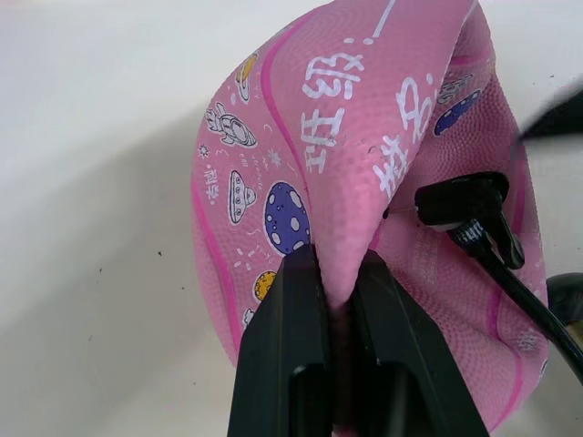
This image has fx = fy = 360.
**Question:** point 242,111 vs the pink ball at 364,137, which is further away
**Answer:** Point 242,111

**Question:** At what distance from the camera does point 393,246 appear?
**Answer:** About 14.1 centimetres

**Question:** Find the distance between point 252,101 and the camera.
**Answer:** About 11.2 centimetres

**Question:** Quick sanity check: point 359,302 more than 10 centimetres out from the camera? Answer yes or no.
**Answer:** No

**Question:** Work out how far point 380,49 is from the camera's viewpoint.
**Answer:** About 8.1 centimetres

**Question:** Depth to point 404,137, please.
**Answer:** About 7.5 centimetres

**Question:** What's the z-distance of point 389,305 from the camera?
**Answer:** About 6.6 centimetres

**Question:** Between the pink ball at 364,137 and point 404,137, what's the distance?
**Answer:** About 1.0 centimetres

